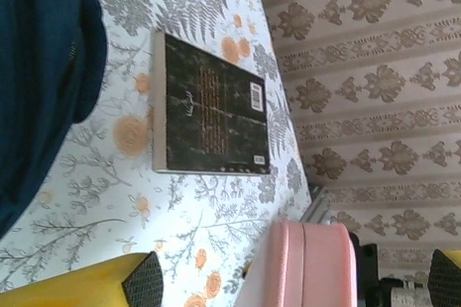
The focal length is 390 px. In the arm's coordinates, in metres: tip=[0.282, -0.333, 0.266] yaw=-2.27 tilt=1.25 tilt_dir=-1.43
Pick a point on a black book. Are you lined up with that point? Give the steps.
Black book: at (211, 108)
Where the gripper would land, going straight down: left of the picture
Offset right in the picture ≈ 0.247 m
Offset up in the picture ≈ 0.175 m
Picture right, in the arm's axes = (cos(yaw), sin(yaw)) = (cos(-2.27), sin(-2.27)) = (-0.644, -0.765)
Picture up, in the arm's axes = (-sin(yaw), cos(yaw)) = (0.765, -0.644)
Move = offset right × picture right + offset up × picture up = 0.247 × (-0.644, -0.765) + 0.175 × (0.765, -0.644) = (-0.025, -0.302) m
New position = tip + move = (0.282, -0.333) + (-0.025, -0.302) = (0.257, -0.635) m
Length of the move = √((-0.025)² + (-0.302)²) = 0.303 m
Lined up (within 0.02 m)? 0.303 ≥ 0.02, so no
